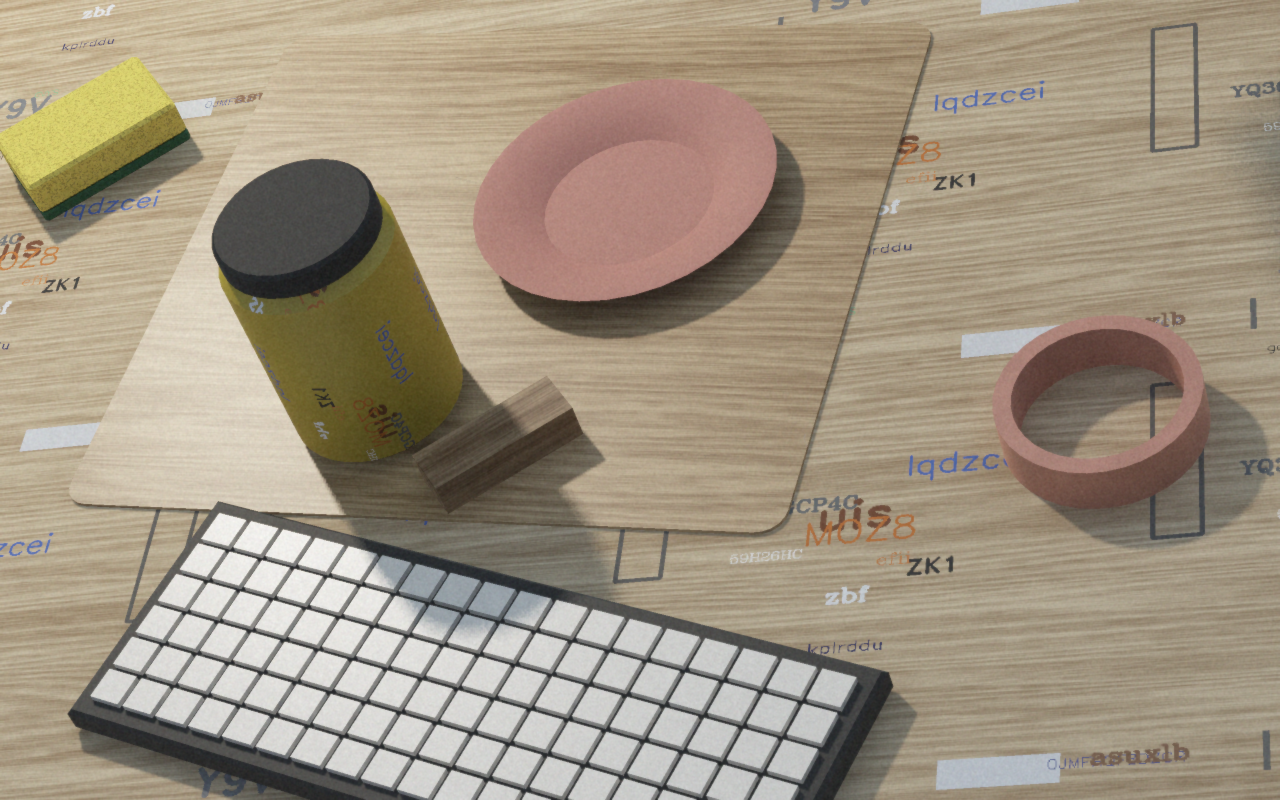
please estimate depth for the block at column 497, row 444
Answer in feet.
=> 4.6 ft
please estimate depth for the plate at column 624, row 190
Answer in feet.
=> 5.0 ft
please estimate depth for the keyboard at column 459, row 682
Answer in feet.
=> 4.3 ft
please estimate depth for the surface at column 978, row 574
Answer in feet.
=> 4.2 ft
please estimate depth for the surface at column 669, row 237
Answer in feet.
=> 4.9 ft
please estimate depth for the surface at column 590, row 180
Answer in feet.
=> 5.0 ft
